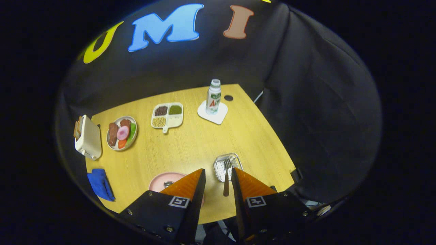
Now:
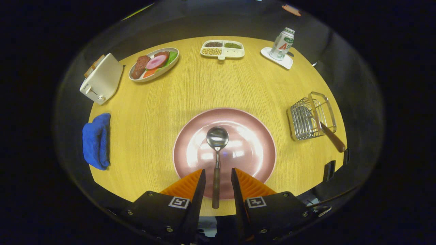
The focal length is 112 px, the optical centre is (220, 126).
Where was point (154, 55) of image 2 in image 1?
[120, 123]
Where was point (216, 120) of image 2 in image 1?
[168, 178]
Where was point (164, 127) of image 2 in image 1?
[141, 183]
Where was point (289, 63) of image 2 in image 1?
[223, 113]
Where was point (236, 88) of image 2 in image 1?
[176, 155]
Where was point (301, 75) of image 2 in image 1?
[234, 124]
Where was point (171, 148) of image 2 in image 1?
hidden
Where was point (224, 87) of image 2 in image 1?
[169, 155]
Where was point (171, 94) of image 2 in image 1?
[139, 162]
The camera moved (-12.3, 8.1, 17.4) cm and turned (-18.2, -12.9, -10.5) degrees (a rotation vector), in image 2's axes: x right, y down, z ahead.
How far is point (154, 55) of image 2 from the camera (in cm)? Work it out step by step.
In image 1: (120, 123)
Lens distortion: too large to triangulate
Depth by eye ≈ 28.0 cm
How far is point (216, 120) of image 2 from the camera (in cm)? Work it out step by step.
In image 1: (168, 178)
Lens distortion: too large to triangulate
Depth by eye ≈ 21.9 cm
